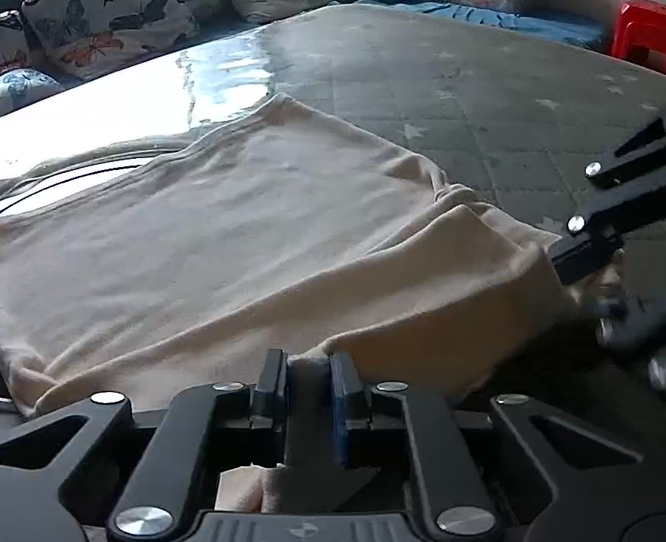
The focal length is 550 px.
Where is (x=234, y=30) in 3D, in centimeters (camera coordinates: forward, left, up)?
(196.0, 37.3, 91.9)

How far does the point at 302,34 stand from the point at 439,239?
19.93 inches

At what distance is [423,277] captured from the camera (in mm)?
254

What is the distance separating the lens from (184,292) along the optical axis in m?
0.28

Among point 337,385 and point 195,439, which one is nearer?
point 195,439

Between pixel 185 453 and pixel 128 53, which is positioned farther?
pixel 128 53

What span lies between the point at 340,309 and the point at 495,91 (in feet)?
1.10

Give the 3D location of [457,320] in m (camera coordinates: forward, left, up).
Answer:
(0.180, -0.041, -0.017)

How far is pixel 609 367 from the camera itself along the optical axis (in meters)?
0.22

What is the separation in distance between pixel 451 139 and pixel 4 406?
0.34 metres

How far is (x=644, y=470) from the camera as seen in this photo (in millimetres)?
69

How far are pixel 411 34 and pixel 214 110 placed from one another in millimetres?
309

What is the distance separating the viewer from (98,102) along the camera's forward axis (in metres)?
0.52

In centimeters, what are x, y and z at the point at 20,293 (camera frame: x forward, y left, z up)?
(27.5, 17.5, -1.5)

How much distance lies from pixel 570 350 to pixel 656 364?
6.6 centimetres

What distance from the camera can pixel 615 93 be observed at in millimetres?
471

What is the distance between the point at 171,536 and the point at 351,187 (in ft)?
0.97

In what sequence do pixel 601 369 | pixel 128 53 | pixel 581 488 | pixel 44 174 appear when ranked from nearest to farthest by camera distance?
pixel 581 488 → pixel 601 369 → pixel 44 174 → pixel 128 53

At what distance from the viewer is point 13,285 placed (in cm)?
28.1

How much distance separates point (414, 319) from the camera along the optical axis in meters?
0.17

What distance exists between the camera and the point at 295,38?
0.66 meters

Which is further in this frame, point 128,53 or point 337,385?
point 128,53

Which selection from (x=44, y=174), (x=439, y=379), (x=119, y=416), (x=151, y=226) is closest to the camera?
(x=119, y=416)
